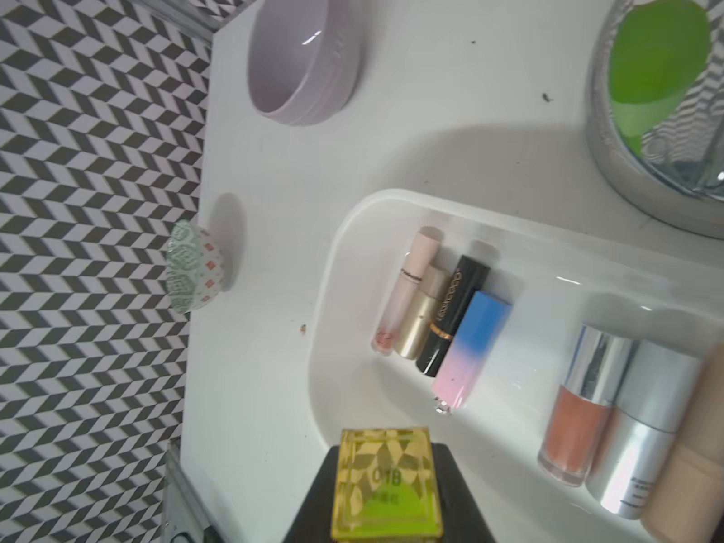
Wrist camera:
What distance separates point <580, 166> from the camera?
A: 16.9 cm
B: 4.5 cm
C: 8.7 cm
A: 16.9 cm
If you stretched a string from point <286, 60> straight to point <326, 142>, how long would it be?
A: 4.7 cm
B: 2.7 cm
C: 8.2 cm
C: 8.2 cm
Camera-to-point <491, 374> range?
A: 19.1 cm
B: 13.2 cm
A: 19.1 cm
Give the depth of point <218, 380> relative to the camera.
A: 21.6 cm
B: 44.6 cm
B: 44.6 cm
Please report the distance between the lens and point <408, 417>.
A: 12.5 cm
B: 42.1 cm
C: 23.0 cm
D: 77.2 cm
C: 23.0 cm
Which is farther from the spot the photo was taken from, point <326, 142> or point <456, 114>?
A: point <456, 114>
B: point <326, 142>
B: point <326, 142>
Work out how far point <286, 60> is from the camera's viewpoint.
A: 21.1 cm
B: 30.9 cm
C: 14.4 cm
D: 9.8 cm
B: 30.9 cm
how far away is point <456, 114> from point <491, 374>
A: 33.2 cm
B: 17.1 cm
B: 17.1 cm
